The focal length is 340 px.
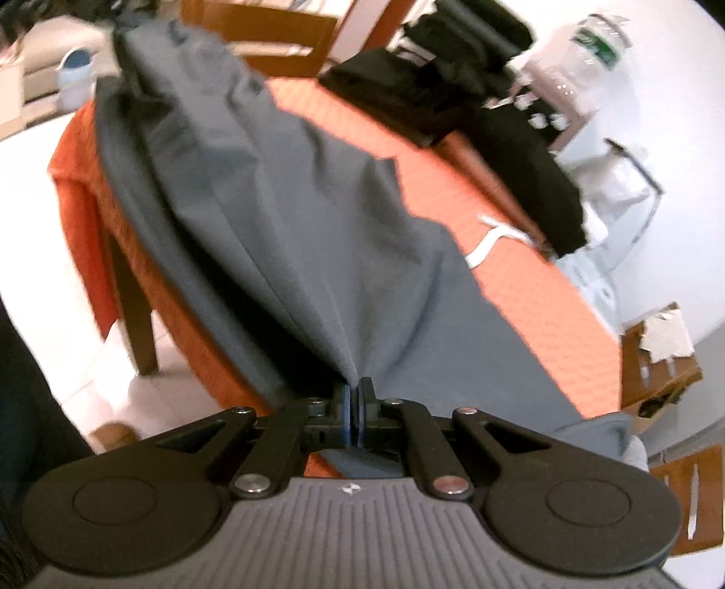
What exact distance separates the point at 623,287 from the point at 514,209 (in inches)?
39.25

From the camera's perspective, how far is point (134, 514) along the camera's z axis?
0.136ft

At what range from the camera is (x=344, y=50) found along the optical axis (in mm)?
2987

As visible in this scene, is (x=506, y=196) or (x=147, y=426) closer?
(x=506, y=196)

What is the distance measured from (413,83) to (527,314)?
0.430 meters

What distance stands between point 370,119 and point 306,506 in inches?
24.15

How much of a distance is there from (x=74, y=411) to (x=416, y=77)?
1.130 m

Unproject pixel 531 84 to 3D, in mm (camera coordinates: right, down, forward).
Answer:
(574, -723, 822)

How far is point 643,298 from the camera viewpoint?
3.428ft

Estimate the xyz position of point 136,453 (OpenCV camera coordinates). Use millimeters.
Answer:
(-48, 33, 59)

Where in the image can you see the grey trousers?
[316, 217]

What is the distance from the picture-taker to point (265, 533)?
44 mm

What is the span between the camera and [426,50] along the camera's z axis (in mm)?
583

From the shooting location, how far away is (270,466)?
0.062 m

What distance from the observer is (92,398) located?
2.300 feet

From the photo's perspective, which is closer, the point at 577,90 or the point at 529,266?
the point at 529,266

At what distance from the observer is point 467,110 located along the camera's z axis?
1.534ft

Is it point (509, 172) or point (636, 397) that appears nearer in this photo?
point (509, 172)

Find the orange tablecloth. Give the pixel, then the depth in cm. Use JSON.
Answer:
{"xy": [535, 281], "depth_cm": 49.5}
